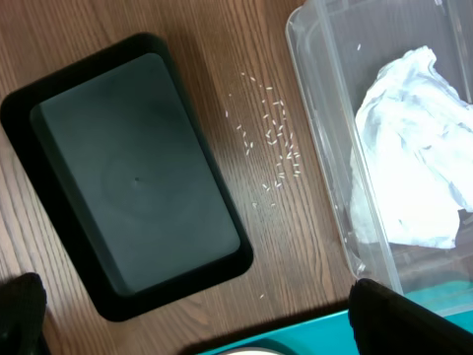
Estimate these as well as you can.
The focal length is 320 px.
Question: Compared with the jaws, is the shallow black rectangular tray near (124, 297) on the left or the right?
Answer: Left

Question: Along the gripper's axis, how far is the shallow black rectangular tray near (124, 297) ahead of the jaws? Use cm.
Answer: 21.7 cm

